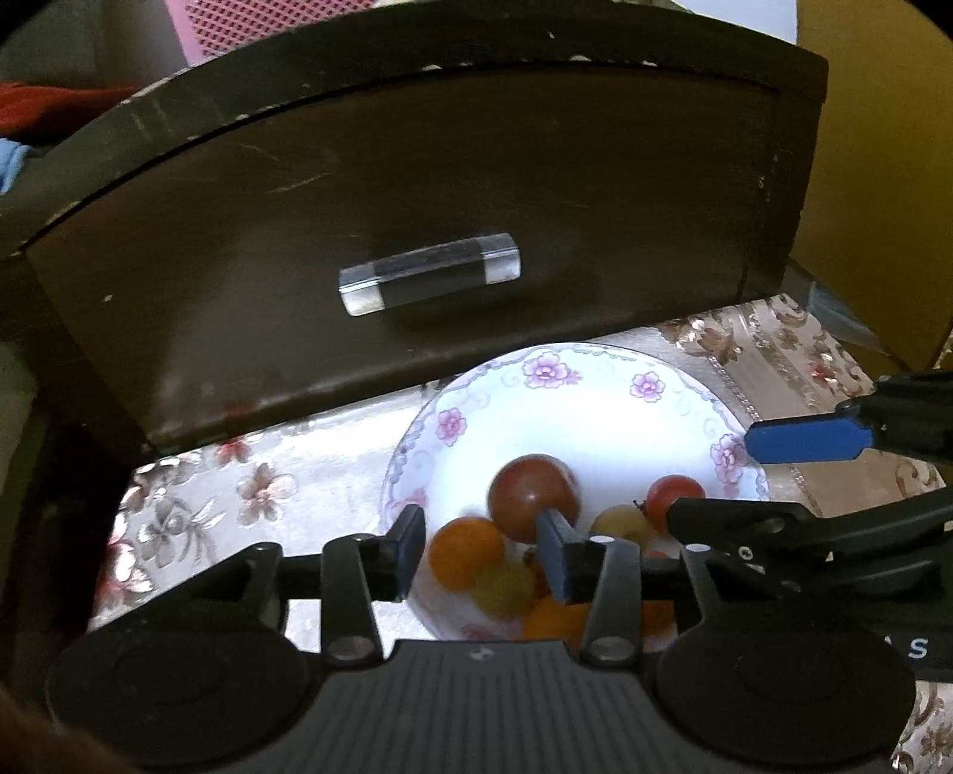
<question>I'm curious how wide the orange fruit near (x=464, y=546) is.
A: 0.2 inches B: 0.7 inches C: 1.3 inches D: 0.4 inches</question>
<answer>C</answer>
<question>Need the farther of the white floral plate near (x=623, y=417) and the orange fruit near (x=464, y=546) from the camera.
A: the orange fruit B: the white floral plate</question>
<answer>B</answer>
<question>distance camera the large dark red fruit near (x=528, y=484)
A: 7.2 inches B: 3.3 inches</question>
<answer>A</answer>
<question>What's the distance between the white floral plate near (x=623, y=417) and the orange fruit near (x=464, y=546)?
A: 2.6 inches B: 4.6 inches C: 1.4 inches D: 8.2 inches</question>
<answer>B</answer>
